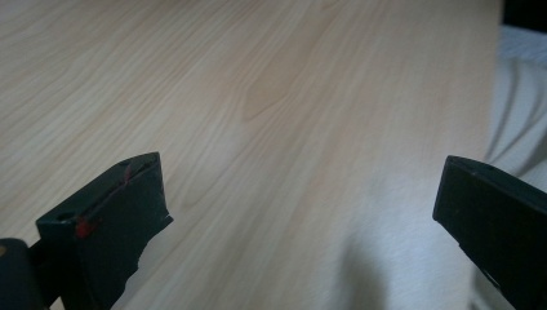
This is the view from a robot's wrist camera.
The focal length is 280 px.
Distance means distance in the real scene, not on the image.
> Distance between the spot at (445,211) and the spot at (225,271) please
My estimate is 8.6 centimetres.
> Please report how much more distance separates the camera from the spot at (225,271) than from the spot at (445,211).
Around 3.2 centimetres deeper.
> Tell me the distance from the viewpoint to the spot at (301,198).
Close to 13.6 centimetres.
